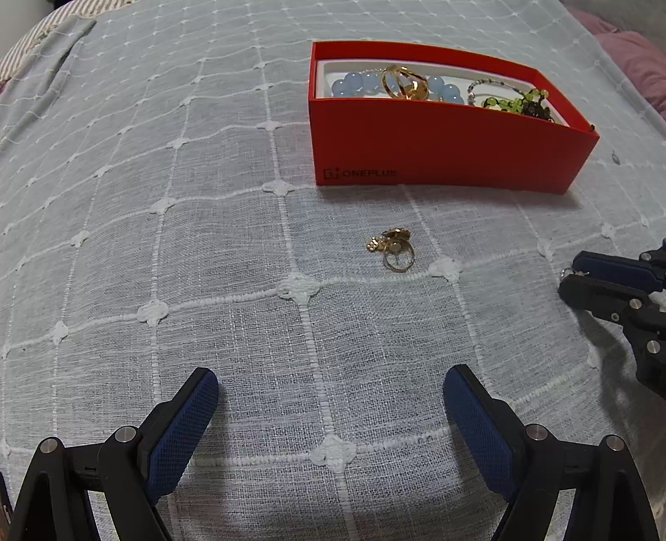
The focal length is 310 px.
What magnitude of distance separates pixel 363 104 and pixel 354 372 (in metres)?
0.119

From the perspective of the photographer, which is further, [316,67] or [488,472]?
[316,67]

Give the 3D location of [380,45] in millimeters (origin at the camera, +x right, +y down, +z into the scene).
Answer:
(32, -164, 170)

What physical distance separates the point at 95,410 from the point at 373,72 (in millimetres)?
260

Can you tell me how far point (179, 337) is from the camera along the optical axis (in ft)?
0.417

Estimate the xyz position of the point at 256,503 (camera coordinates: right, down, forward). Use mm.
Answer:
(-30, 85, 95)

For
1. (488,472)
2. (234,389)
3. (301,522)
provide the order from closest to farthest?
(488,472) → (301,522) → (234,389)

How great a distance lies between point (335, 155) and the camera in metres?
0.157

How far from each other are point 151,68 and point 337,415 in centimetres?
51.4

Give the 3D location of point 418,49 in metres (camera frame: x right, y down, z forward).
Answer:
(0.060, -0.165, 0.171)

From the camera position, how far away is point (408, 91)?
0.505 feet

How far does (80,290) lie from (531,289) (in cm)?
25.2

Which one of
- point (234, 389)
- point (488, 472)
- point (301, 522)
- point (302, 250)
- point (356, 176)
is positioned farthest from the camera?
point (356, 176)

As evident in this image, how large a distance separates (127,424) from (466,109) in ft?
0.719

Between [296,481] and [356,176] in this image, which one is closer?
[296,481]

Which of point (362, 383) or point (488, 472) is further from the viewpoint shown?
point (362, 383)

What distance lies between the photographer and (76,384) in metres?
0.112

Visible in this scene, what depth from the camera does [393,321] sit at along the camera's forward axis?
13.0cm

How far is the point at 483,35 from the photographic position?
0.399 m

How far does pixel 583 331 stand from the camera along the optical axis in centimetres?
12.4

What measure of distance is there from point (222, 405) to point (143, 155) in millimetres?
202

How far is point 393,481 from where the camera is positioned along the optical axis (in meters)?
0.097

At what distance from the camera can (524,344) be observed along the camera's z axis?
12.3cm
